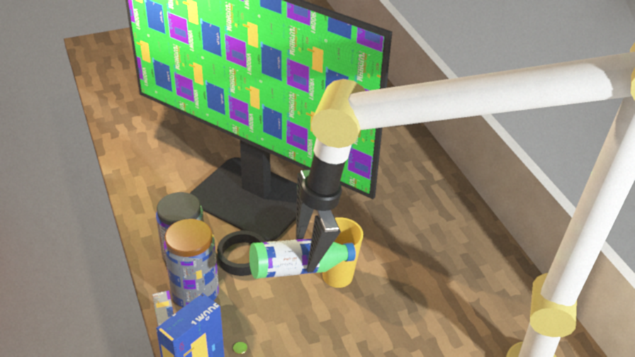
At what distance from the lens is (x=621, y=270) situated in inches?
50.21

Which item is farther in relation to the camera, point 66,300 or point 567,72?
point 66,300

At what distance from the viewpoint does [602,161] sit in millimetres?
1003

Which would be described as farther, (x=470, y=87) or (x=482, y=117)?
(x=482, y=117)

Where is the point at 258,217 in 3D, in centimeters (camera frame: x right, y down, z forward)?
(-11.7, 7.8, 157.3)

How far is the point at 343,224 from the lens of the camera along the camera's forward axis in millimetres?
1437

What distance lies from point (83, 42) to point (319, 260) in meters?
1.12

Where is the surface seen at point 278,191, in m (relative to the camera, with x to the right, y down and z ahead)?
(-0.081, 0.027, 1.631)

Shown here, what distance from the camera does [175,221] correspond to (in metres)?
1.40

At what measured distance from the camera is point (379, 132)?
4.316 feet

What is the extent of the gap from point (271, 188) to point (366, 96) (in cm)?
61.1

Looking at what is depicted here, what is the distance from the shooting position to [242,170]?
160.0 centimetres

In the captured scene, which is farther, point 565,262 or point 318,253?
point 318,253

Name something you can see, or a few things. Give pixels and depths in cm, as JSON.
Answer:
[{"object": "coin", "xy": [239, 348], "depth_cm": 134.9}, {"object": "bottle", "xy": [293, 258], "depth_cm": 125.2}, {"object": "jar", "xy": [190, 261], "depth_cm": 132.1}]

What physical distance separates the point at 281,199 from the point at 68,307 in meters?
1.12

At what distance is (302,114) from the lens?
1.39 metres

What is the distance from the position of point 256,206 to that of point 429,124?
46.8 cm

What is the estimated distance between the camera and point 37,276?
251.1 centimetres
